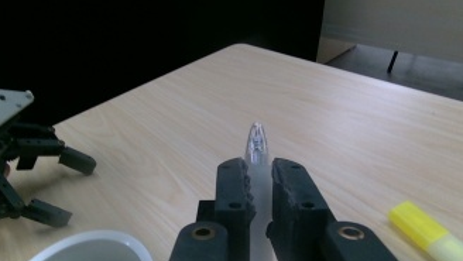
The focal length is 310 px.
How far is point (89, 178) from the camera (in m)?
0.379
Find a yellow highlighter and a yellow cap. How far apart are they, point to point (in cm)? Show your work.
Yellow highlighter: at (455, 256), depth ≈ 22.0 cm
Yellow cap: at (408, 217), depth ≈ 25.0 cm
Difference in the image plane ≈ 2.8 cm
Depth difference = 25.0 - 22.0 = 3.0 cm
Total distance = √(difference in the image plane² + depth difference²) = √(2.8² + 3.0²) = 4.1 cm
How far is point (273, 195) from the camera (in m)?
0.094
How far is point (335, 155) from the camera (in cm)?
34.3
